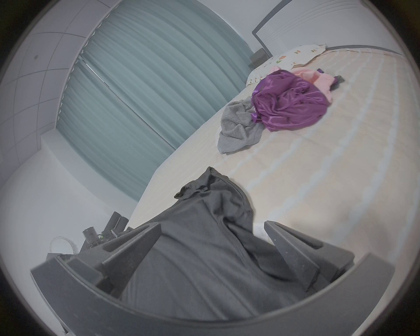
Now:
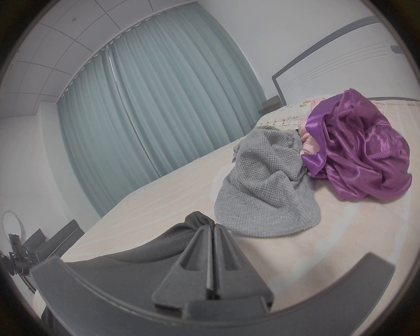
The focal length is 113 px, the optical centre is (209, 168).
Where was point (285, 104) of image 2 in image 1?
[270, 55]
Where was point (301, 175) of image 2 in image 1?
[254, 123]
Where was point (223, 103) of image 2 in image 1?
[212, 67]
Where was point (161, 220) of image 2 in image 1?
[193, 166]
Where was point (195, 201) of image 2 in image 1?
[208, 150]
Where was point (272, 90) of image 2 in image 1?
[256, 44]
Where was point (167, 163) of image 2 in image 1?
[177, 135]
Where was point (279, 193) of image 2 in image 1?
[239, 133]
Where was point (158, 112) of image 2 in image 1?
[155, 94]
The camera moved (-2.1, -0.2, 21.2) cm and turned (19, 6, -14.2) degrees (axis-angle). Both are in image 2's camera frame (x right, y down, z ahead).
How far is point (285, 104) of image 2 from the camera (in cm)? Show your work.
Same point in image 1: (270, 55)
Lens distortion: too large to triangulate
Depth by eye ≈ 98.1 cm
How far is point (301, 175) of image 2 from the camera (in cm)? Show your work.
Same point in image 1: (254, 123)
Lens distortion: too large to triangulate
Depth by eye ≈ 12.9 cm
